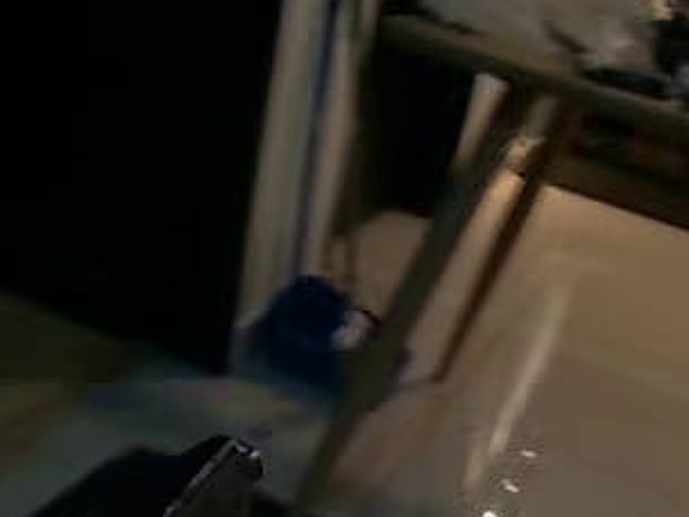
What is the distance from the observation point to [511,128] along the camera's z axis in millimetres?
1104

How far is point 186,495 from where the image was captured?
89 mm

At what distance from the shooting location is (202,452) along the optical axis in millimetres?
99

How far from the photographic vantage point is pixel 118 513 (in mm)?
86

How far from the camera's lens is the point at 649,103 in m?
0.960

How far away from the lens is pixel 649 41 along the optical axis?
1.182 meters

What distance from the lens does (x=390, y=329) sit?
1.229m

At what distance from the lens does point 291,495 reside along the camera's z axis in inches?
55.94

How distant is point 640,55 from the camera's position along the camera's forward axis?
1176 millimetres
